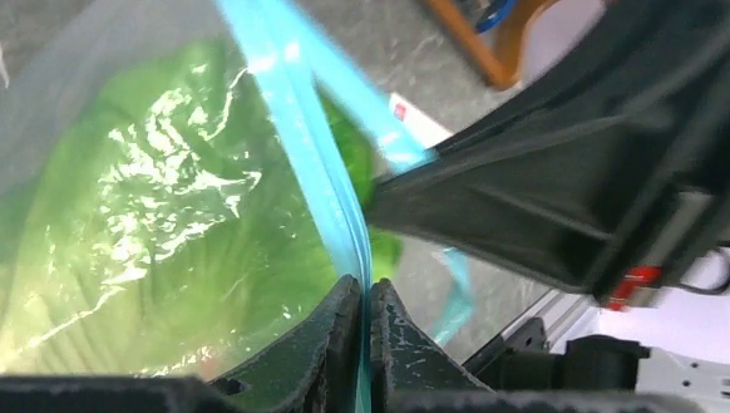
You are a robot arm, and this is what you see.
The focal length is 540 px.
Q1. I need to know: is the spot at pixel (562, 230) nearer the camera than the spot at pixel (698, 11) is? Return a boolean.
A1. False

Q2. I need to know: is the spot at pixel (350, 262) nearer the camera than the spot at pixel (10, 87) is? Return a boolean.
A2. True

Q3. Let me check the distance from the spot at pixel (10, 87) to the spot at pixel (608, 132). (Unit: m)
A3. 0.280 m.

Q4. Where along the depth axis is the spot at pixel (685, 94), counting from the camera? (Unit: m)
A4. 0.149 m.

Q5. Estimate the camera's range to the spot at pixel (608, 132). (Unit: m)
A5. 0.161 m.

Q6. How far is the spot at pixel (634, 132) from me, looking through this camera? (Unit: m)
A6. 0.159 m.

